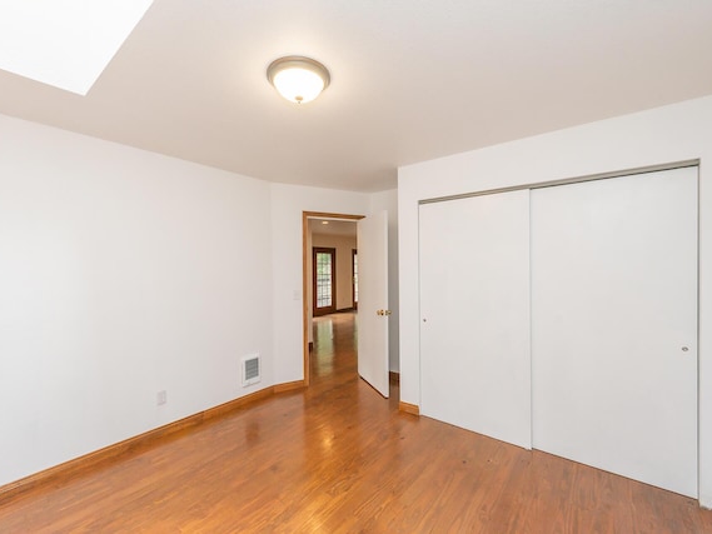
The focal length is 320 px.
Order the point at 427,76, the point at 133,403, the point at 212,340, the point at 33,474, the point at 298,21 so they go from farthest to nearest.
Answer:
the point at 212,340, the point at 133,403, the point at 33,474, the point at 427,76, the point at 298,21

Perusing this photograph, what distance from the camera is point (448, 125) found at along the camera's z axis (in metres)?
2.21

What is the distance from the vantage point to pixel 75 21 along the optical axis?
59.4 inches

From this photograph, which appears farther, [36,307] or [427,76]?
[36,307]

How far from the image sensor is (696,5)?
122 cm

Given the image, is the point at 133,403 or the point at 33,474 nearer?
the point at 33,474

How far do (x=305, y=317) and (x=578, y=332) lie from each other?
2.64 m

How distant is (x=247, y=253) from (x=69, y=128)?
5.51 feet

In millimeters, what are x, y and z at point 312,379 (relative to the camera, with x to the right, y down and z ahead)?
(-552, 1394, 3960)

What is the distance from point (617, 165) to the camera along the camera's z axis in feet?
7.01

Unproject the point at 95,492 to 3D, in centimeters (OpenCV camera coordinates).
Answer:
(-162, 140, 193)

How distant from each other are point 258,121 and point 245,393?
2.61 meters

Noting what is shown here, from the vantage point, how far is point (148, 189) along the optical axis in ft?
8.45

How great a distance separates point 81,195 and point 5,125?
0.53 m

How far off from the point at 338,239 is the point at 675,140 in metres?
7.78

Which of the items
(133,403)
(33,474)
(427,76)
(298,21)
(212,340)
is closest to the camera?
(298,21)

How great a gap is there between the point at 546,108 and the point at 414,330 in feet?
6.53

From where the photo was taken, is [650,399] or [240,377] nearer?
[650,399]

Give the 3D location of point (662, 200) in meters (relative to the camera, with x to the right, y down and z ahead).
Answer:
(1.87, -0.41, 2.06)

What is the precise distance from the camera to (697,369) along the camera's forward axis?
1.96 metres

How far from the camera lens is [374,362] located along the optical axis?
363 cm

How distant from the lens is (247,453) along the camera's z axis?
237 centimetres

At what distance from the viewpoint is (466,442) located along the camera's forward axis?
259 cm
